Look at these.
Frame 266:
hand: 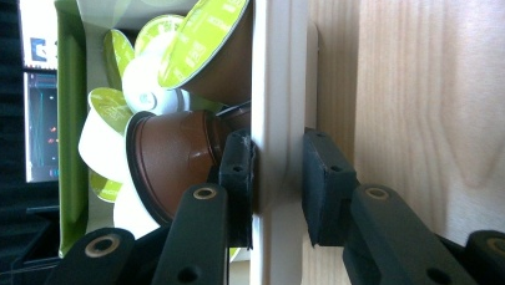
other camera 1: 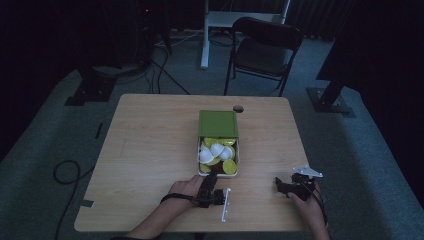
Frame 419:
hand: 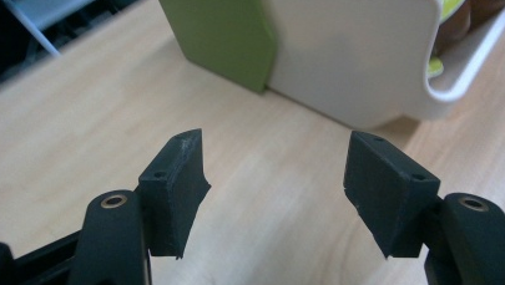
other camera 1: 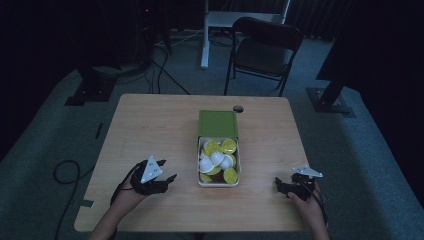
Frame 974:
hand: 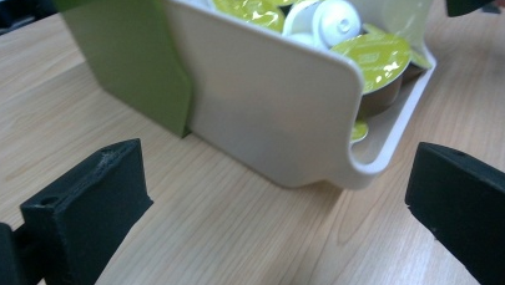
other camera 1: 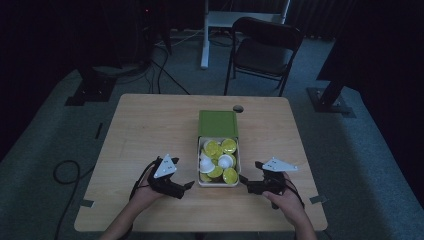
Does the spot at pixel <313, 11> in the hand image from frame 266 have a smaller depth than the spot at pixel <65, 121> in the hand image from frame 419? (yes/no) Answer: Yes
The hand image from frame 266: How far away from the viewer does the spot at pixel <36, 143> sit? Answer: 1502 millimeters
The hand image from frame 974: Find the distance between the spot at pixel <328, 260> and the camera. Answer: 160 millimeters
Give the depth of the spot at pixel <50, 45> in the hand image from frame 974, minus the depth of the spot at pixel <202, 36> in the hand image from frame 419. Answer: 80 millimeters
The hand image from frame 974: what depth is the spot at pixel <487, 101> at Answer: 243 millimeters
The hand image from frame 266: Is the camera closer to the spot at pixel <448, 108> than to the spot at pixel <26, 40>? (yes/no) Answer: Yes
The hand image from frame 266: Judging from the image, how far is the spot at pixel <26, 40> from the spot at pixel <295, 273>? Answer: 1926 millimeters
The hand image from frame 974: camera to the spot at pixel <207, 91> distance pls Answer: 166 millimeters
